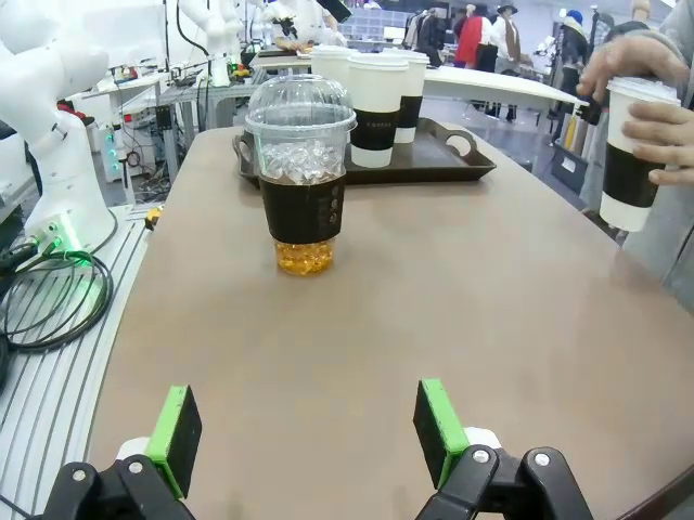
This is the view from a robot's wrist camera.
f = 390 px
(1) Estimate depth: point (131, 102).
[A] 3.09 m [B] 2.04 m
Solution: B
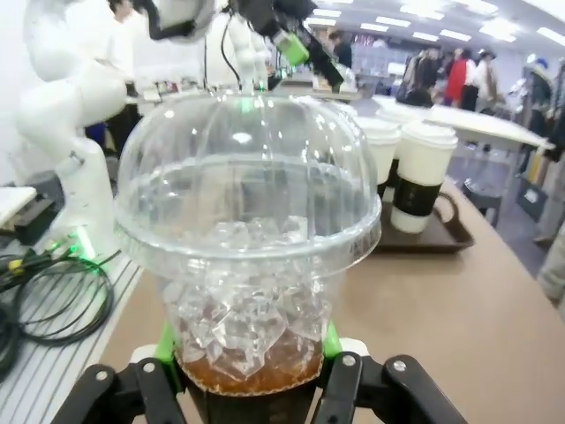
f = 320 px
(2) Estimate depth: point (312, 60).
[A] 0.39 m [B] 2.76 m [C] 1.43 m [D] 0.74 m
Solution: A
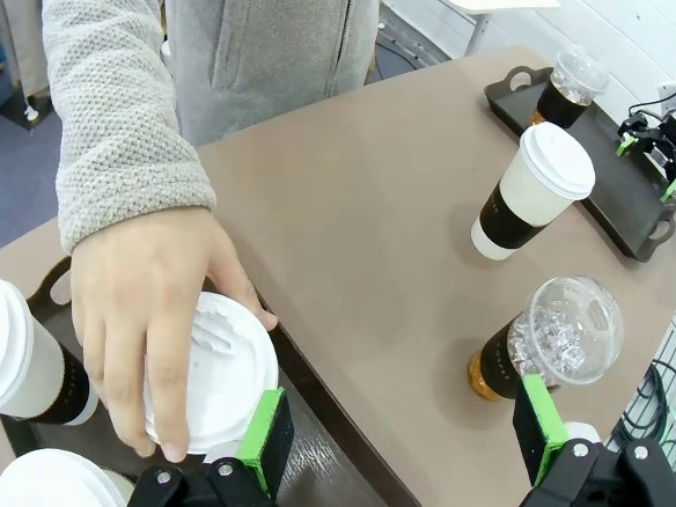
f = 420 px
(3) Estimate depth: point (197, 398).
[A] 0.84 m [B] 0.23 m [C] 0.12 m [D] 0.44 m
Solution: B
